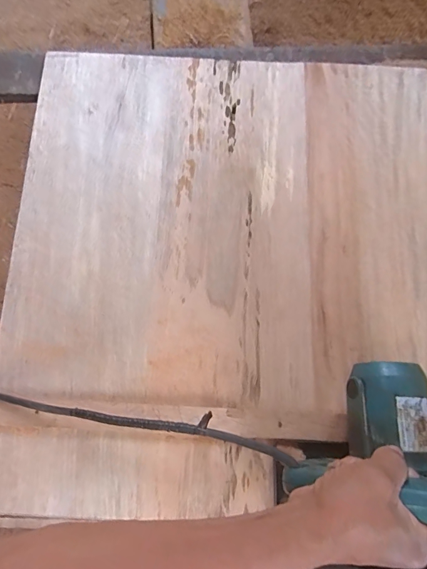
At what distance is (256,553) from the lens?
25.7cm

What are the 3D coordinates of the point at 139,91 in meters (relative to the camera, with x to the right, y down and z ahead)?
(-0.118, -0.297, 0.597)

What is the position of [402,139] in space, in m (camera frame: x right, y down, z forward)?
(0.278, -0.211, 0.596)

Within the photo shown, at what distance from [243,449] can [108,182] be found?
41.2cm

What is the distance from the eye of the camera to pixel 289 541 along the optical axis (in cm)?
26.4

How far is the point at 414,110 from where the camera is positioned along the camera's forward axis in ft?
2.026

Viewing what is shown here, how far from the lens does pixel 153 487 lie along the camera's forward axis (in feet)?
1.472

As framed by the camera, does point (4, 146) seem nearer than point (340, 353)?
No

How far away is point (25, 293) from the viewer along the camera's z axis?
498 mm

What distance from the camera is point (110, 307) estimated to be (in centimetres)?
49.5

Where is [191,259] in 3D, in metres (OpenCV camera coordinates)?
(-0.034, -0.031, 0.526)

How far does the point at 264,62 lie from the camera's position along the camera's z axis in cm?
63.0

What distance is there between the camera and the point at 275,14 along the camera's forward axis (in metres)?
1.345

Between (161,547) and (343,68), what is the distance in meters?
0.698

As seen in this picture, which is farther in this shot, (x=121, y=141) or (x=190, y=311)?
(x=121, y=141)

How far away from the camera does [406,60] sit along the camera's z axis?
0.686 meters

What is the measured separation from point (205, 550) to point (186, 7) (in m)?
0.813

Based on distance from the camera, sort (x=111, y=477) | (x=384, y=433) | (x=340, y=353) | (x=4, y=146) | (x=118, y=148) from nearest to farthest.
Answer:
(x=384, y=433) → (x=111, y=477) → (x=340, y=353) → (x=118, y=148) → (x=4, y=146)

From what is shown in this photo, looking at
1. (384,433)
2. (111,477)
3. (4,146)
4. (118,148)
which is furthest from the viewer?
(4,146)

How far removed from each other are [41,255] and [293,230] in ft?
1.176

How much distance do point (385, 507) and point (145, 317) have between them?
33.2 cm

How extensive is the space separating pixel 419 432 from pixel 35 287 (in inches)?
19.20

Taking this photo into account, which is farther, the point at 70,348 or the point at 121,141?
the point at 121,141
